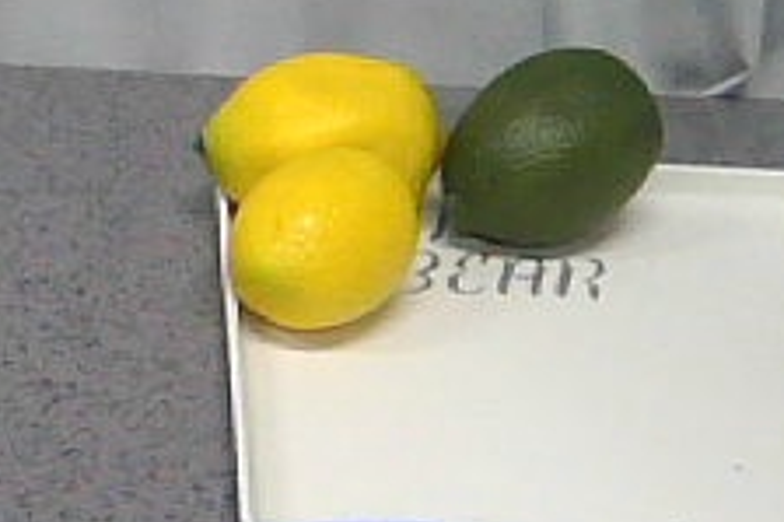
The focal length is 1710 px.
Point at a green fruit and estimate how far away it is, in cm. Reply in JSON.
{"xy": [558, 141], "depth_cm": 60.6}
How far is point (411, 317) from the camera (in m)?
0.604
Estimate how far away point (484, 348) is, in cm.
59.1
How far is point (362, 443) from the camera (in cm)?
54.4
